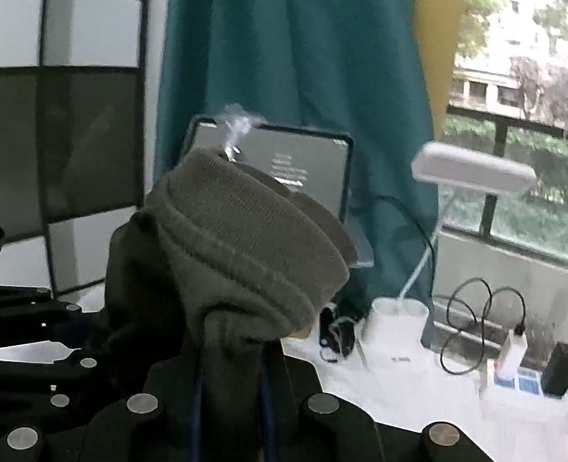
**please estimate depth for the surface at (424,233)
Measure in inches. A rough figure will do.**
20 inches

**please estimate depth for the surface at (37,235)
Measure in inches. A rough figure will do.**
20 inches

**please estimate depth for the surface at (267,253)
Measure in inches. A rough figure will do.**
4 inches

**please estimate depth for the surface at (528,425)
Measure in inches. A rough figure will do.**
16 inches

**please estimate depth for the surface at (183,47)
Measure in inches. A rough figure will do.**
22 inches

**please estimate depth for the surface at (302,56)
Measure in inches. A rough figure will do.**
21 inches

